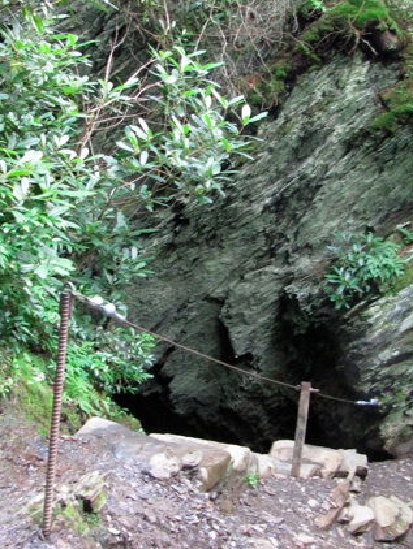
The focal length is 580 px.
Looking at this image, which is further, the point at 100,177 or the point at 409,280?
the point at 409,280

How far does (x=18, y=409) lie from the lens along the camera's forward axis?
389 cm

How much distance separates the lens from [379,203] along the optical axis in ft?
19.8

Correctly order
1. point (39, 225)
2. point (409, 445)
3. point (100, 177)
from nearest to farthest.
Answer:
point (39, 225)
point (100, 177)
point (409, 445)

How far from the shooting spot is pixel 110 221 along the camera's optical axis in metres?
5.35

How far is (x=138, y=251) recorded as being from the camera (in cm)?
564

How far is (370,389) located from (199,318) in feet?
6.73

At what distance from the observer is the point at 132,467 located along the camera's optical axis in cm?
368

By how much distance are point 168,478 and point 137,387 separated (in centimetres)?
295

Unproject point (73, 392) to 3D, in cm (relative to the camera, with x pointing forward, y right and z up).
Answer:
(457, -105, -93)

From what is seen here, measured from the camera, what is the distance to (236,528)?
3625mm

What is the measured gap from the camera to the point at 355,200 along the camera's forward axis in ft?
19.8

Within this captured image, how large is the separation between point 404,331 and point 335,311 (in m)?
0.70

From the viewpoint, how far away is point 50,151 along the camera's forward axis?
154 inches

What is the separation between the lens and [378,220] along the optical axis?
6.02 meters

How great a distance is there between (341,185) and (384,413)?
234 centimetres

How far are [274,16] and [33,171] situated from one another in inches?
160

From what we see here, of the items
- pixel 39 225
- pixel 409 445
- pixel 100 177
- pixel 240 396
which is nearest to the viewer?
pixel 39 225

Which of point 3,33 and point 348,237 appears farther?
point 348,237

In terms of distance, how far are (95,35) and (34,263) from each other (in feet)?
11.7

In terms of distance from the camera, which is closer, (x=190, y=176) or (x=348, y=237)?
(x=190, y=176)

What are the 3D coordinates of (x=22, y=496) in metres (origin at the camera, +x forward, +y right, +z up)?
(3.02, -0.96, -1.16)

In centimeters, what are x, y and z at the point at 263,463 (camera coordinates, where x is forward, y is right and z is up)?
(510, 50, -167)
